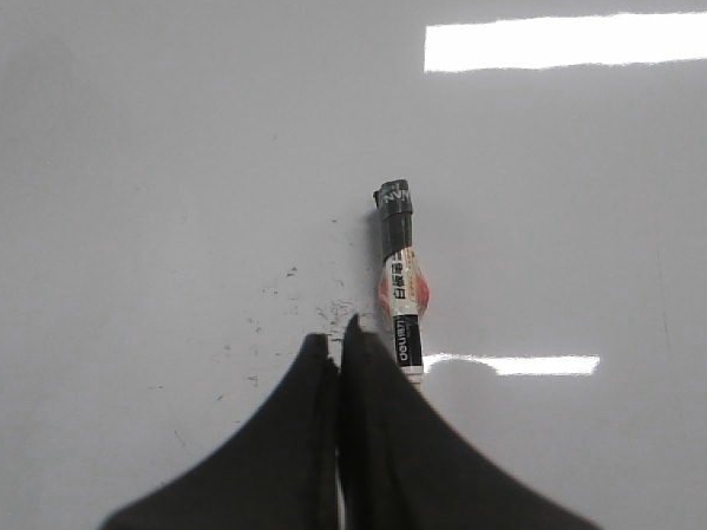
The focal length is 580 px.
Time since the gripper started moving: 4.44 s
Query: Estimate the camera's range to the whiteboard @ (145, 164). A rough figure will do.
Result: Maybe 0.37 m.
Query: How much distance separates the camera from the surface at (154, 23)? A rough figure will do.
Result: Approximately 0.39 m.
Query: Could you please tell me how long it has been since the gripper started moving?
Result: 4.44 s
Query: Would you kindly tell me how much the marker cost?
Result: I'm sorry, but I can't tell its price from the photo.
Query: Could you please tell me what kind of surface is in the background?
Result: A glossy, pale whiteboard-like surface
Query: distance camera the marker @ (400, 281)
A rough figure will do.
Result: Around 0.32 m.
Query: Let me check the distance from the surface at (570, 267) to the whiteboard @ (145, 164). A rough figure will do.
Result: About 0.27 m.
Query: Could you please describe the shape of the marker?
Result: It is long, slim and cylindrical.
